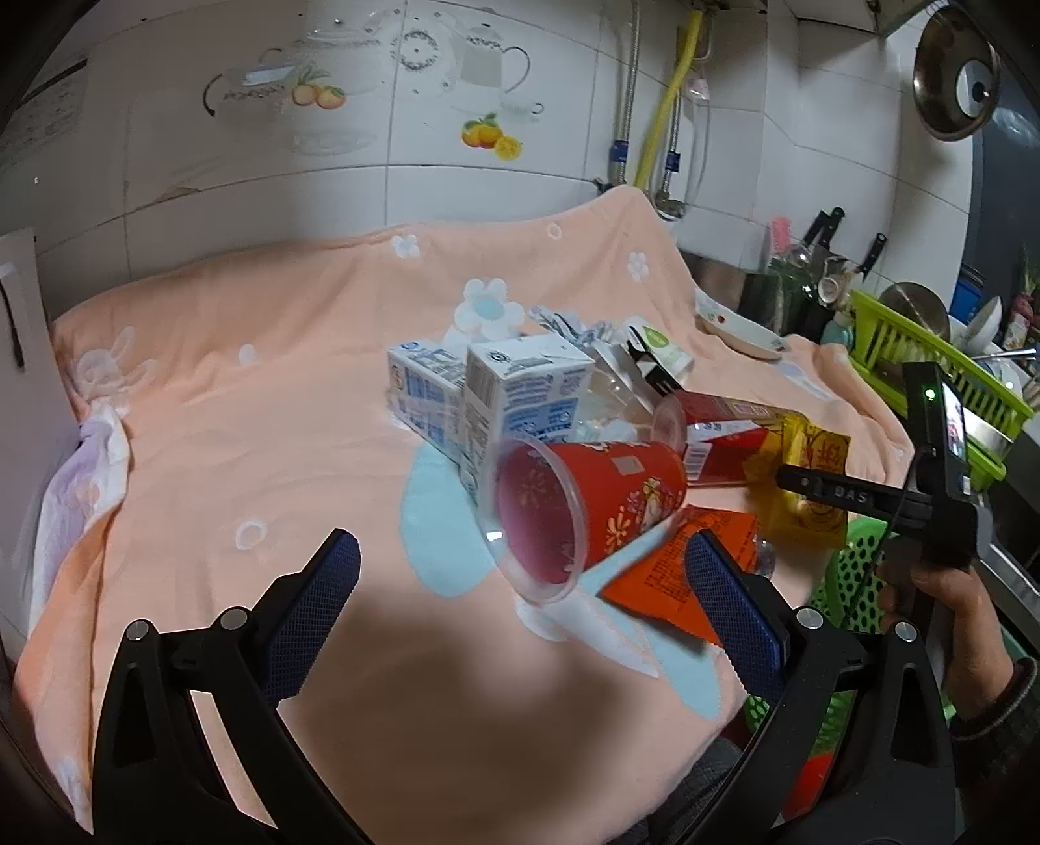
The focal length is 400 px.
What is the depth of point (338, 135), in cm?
33.3
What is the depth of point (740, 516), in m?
0.22
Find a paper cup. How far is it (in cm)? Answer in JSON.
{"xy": [536, 538], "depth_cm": 22.4}
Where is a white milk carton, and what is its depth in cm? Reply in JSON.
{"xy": [528, 385], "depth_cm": 21.3}
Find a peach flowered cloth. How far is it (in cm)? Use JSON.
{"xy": [460, 714], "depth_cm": 14.8}
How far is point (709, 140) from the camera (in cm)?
62.6
